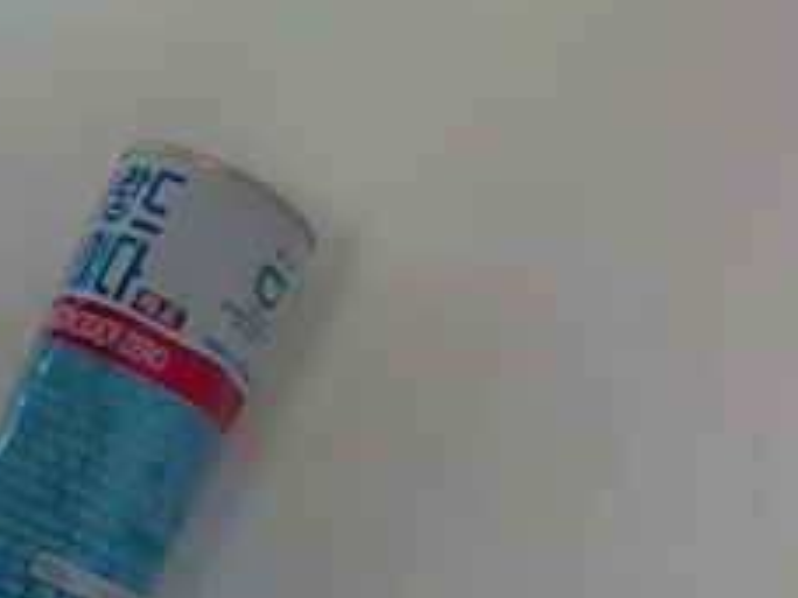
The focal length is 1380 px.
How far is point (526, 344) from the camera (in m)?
0.342
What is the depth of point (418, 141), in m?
0.364
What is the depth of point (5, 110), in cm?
38.5
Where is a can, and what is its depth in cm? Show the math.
Location: (180, 292)
Edges: (11, 395), (197, 492)
Size in pixels = sqrt((197 - 11)^2 + (492 - 395)^2) = 210 px
Real size ≈ 4.6 cm
Distance from the camera = focal length * real size / size in pixels = 1380 * 4.6 / 210 = 30.2 cm
